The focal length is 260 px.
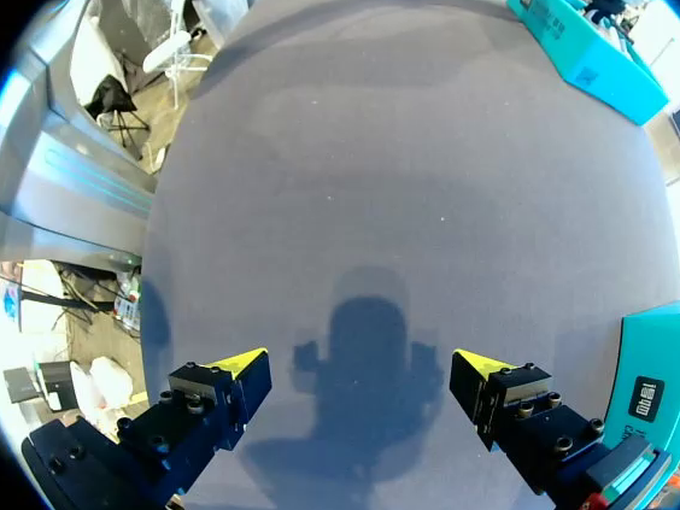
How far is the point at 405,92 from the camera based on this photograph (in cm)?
25.4

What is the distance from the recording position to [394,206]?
23.1 centimetres

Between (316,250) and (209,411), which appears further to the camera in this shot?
(316,250)

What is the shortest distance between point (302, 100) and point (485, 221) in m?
0.25

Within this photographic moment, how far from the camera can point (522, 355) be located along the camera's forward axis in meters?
0.19

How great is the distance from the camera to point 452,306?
0.685 ft

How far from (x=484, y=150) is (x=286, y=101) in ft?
0.80

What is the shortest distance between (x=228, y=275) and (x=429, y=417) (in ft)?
0.80

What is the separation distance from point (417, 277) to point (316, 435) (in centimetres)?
18.5

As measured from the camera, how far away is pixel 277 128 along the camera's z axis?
266 millimetres

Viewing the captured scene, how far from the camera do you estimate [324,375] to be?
213 mm

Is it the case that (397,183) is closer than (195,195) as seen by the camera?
Yes

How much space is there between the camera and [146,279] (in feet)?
0.84

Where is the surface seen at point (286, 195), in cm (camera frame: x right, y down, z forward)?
(-5.5, -5.9, 24.8)

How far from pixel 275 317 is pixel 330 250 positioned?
0.08 metres

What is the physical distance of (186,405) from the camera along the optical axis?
5.8cm

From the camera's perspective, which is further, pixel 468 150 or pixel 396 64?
pixel 396 64

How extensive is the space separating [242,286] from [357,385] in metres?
0.14

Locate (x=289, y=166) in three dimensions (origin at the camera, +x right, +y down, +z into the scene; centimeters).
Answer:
(-5.4, -9.3, 25.3)

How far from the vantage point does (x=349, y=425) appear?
0.662 ft

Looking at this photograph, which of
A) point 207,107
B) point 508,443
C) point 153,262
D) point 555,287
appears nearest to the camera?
point 508,443

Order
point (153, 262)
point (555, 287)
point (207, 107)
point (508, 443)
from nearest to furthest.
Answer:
point (508, 443)
point (555, 287)
point (153, 262)
point (207, 107)

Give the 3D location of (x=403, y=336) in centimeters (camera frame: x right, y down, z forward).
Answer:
(5.5, 7.2, 21.0)
